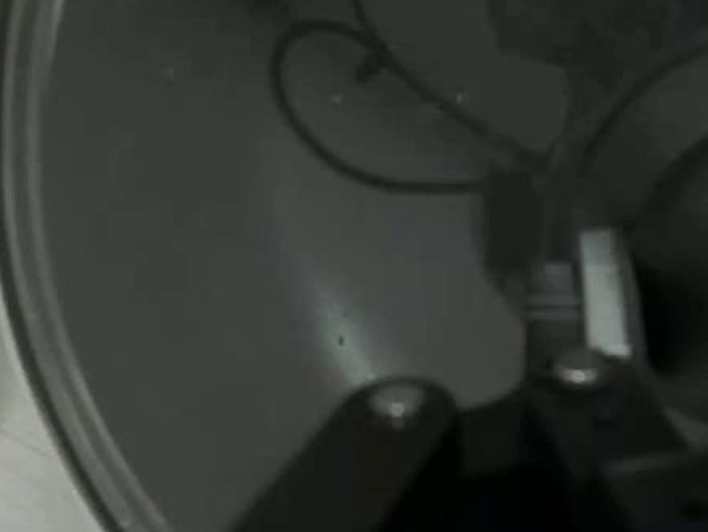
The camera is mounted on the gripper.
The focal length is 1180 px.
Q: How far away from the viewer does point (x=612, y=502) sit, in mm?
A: 99 millimeters
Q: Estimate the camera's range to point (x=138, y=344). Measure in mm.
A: 222 millimeters
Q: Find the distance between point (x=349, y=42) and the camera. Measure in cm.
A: 20 centimeters
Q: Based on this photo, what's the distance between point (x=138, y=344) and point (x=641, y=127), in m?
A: 0.10 meters
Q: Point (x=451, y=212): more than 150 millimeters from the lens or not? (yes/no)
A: yes
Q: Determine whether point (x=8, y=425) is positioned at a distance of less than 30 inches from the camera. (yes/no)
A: yes
